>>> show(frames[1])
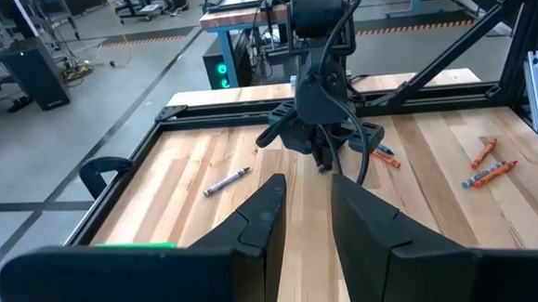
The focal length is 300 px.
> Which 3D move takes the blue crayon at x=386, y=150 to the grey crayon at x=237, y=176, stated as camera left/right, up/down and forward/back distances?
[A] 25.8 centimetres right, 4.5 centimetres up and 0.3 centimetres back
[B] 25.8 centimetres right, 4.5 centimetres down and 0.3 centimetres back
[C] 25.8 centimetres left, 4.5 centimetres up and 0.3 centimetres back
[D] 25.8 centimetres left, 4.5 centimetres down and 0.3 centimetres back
[D] 25.8 centimetres left, 4.5 centimetres down and 0.3 centimetres back
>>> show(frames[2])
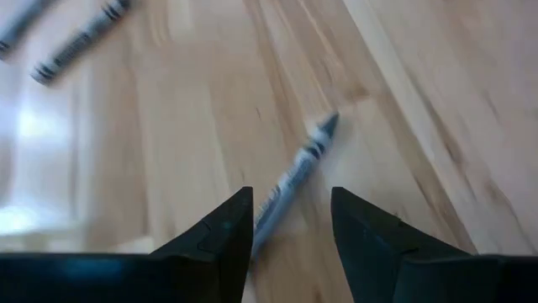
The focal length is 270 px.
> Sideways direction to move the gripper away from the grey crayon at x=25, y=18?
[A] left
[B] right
[B] right
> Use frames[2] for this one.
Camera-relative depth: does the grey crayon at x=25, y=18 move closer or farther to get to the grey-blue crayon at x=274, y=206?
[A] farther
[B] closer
[B] closer
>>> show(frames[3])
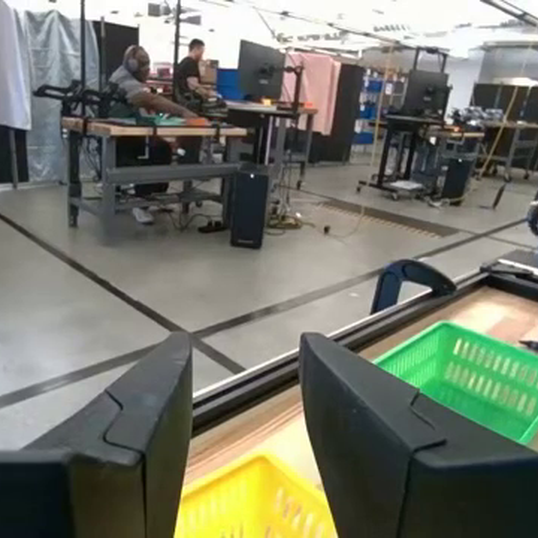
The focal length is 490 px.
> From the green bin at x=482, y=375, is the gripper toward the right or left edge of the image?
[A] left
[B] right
[A] left
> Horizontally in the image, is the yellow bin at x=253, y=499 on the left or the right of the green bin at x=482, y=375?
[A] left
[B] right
[A] left
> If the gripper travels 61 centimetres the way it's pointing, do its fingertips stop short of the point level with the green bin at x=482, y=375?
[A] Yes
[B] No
[B] No
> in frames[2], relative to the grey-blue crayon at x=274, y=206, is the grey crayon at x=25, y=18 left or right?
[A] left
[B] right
[A] left
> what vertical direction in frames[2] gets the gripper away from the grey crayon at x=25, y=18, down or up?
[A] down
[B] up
[A] down
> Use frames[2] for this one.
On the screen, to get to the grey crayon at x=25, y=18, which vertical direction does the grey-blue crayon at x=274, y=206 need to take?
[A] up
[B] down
[A] up
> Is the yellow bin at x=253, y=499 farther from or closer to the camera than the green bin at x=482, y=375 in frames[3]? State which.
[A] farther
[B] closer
[B] closer
